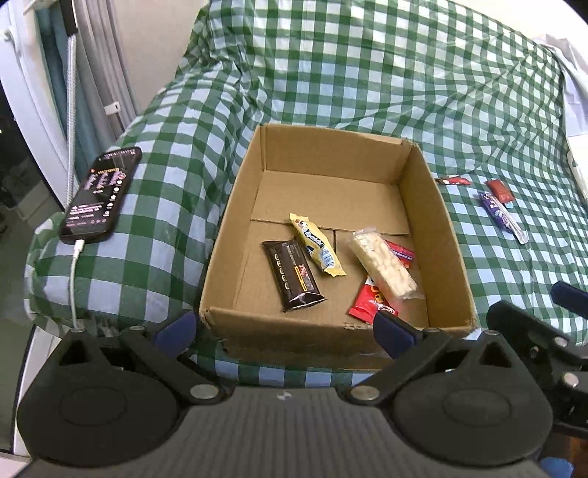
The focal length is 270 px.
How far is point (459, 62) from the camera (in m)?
0.489
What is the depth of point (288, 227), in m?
0.411
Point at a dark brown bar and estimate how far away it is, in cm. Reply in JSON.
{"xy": [293, 275], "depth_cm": 34.4}
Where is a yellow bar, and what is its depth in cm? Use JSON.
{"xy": [318, 245], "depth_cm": 36.1}
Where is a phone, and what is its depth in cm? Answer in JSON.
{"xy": [101, 195], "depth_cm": 25.5}
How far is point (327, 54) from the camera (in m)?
0.539
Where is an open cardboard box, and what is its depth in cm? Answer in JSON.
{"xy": [441, 228], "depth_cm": 31.4}
